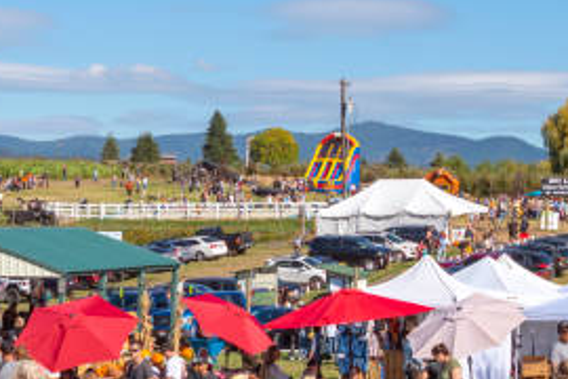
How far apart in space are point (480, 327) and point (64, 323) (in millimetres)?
7815

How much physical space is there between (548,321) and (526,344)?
1234 mm

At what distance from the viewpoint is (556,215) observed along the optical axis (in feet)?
243

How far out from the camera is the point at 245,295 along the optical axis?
129 feet

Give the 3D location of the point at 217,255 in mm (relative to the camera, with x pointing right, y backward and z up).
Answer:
(-3087, -60641, -3098)

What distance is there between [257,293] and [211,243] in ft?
66.1

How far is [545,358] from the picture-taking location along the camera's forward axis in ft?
90.2

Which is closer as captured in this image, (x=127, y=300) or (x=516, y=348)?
(x=516, y=348)

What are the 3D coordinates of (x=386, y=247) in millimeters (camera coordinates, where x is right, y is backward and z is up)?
(4457, -57908, -2561)

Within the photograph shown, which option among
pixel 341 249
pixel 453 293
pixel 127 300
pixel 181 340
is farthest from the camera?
pixel 341 249

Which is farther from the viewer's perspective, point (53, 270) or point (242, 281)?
point (242, 281)

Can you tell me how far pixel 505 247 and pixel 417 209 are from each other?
14525 mm

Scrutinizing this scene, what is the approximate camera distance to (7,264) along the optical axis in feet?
88.3

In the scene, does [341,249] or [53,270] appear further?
[341,249]

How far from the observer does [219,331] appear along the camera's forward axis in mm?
20691

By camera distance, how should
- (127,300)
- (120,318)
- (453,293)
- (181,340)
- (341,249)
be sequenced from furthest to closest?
(341,249)
(127,300)
(181,340)
(453,293)
(120,318)

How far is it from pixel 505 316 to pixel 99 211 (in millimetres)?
53017

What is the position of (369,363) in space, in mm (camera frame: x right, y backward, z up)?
(1870, -28878, -3833)

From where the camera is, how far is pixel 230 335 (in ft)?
68.1

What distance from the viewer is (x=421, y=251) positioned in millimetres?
58328

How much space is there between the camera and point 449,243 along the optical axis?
61.0 metres

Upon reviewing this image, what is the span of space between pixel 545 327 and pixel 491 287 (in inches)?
56.5

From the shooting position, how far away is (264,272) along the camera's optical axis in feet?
155
